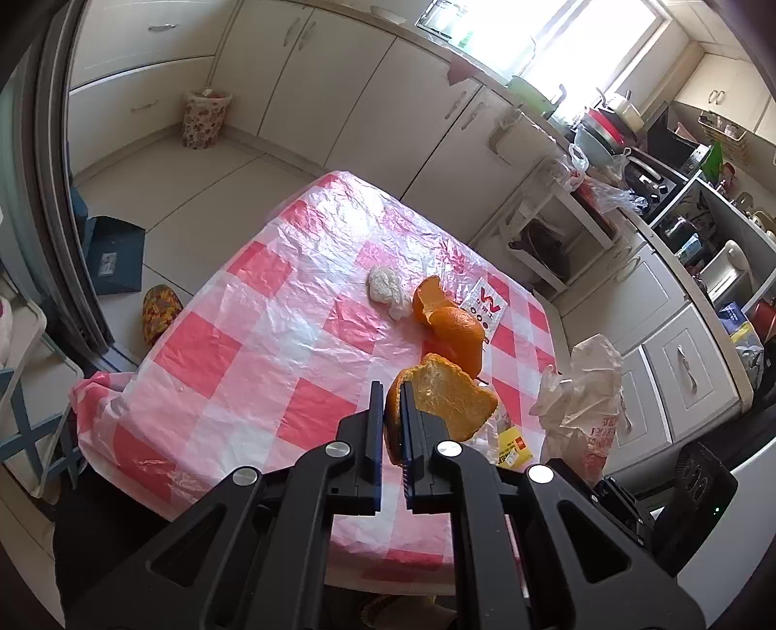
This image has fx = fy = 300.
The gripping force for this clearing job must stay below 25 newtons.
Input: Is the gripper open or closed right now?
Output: Slightly open
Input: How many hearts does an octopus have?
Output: An octopus has three hearts.
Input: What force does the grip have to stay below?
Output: The grip has to stay below 25 newtons.
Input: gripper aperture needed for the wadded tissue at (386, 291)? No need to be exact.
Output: Something like 0.04 m.
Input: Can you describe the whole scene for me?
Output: A black gripper reaches over a table with a red and white checked plastic cover, where pieces of orange peel and a crumpled tissue are lying. Around the table is a kitchen with white cabinets, a bright window and a cluttered counter. A patterned waste bin and a blue dustpan sit on the tiled floor.
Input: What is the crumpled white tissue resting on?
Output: The crumpled white tissue is resting on the checked plastic tablecloth.
